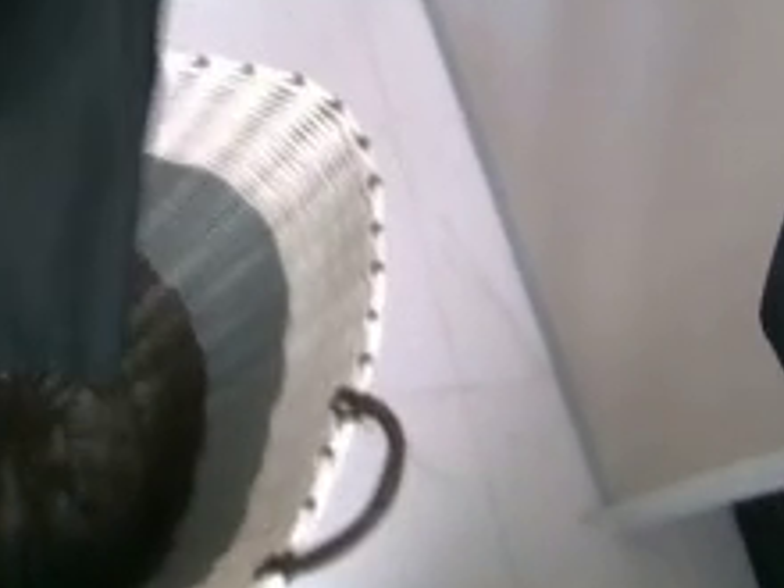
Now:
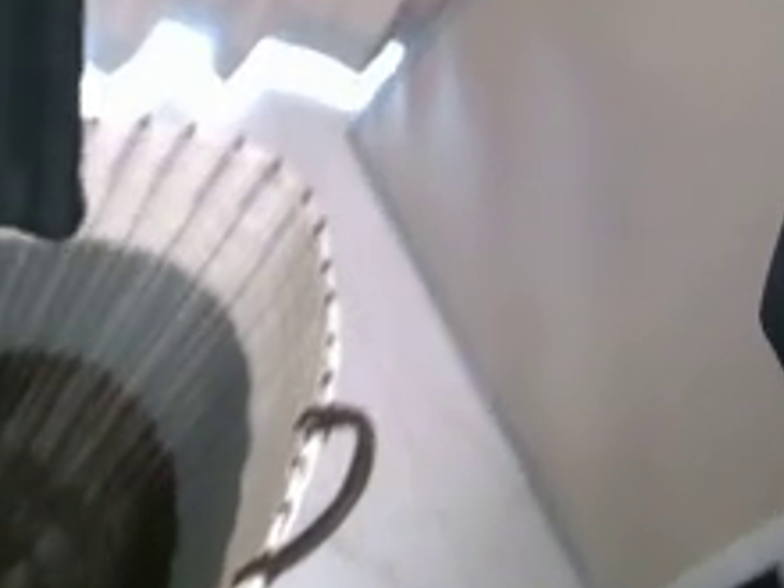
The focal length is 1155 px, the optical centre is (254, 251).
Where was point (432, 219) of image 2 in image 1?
[493, 75]
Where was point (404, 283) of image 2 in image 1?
[455, 142]
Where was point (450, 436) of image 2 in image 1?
[482, 309]
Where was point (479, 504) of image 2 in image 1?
[501, 381]
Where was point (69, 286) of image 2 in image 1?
hidden
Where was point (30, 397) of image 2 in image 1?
hidden
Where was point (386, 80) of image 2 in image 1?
out of view
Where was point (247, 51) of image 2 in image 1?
out of view
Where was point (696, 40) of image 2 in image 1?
out of view
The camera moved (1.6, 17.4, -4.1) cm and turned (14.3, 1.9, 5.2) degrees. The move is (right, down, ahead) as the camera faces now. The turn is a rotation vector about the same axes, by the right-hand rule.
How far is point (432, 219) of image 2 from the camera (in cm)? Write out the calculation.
In image 1: (493, 75)
Lens distortion: small
With the camera's turn undone = (493, 75) rotated by (-14.3, -1.9, -5.2) degrees = (448, 346)
Disparity in y = 346 − 219 = 127 px
Pixels from centre = 346 − 251 = 95 px
Depth = (focal length × move down − pixels from centre × move ahead) / disparity = (1155 × 17.4 − 95 × (-4.1)) / 127 = (20097 − (-389.5)) / 127 = 20486.5 / 127 = 161.3 cm
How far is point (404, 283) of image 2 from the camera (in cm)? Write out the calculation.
In image 1: (455, 142)
Lens distortion: small
With the camera's turn undone = (455, 142) rotated by (-14.3, -1.9, -5.2) degrees = (419, 415)
Disparity in y = 415 − 283 = 132 px
Pixels from centre = 415 − 251 = 164 px
Depth = (focal length × move down − pixels from centre × move ahead) / disparity = (1155 × 17.4 − 164 × (-4.1)) / 132 = (20097 − (-672.4)) / 132 = 20769.4 / 132 = 157.3 cm
